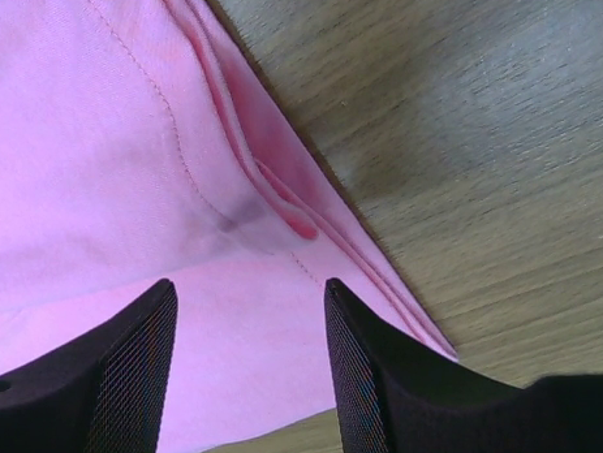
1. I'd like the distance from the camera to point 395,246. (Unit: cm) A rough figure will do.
approx. 18 cm
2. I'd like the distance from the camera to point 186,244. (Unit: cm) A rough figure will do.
approx. 19 cm
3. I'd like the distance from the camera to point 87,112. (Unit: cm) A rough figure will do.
approx. 17 cm
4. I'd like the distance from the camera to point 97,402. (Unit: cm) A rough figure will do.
approx. 8 cm
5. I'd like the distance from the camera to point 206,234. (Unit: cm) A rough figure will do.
approx. 19 cm
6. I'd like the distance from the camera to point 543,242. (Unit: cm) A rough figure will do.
approx. 17 cm
